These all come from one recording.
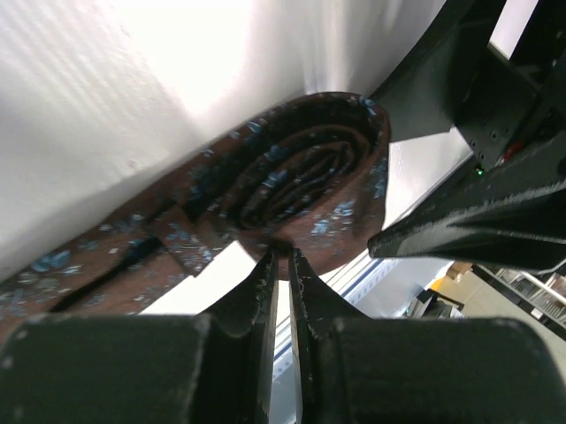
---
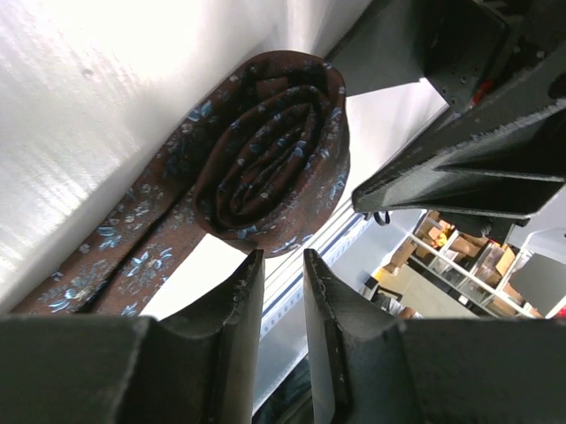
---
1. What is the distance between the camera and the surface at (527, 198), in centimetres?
It's 14.6 centimetres away.
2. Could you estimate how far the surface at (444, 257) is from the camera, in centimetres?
That's 398.6 centimetres.
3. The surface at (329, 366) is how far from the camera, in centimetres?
Close to 6.7 centimetres.
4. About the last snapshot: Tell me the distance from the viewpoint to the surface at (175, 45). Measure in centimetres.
11.8 centimetres, roughly.
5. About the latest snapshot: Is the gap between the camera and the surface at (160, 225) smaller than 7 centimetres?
no
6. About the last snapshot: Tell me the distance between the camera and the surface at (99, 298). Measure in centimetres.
Somewhere near 15.6 centimetres.
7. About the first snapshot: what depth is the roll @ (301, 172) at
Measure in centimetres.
Roughly 14.1 centimetres.
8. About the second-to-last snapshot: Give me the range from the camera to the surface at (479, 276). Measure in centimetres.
It's roughly 385.5 centimetres from the lens.
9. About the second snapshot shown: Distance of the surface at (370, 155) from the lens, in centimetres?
I'd estimate 33.7 centimetres.
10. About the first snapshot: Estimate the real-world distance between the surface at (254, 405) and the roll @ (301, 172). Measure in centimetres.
Around 9.5 centimetres.
